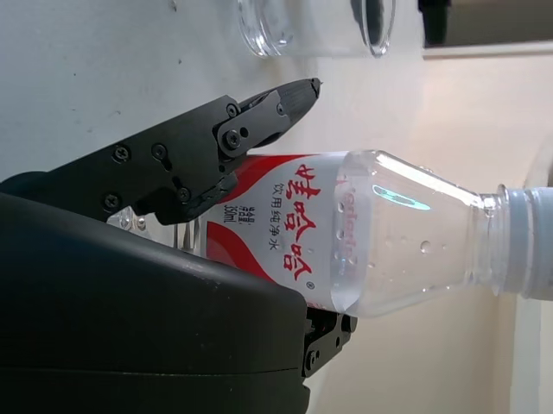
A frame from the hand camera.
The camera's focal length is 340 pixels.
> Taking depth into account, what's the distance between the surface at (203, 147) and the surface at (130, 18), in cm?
My estimate is 10.4cm.
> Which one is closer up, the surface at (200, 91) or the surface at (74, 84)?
The surface at (74, 84) is nearer.
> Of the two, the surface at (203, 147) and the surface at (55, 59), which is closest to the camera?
It's the surface at (203, 147).
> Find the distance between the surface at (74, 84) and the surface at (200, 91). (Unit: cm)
roughly 7.2cm
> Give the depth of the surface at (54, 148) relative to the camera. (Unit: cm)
Roughly 13.2cm from the viewpoint.
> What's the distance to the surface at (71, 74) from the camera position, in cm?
Its depth is about 13.3cm.
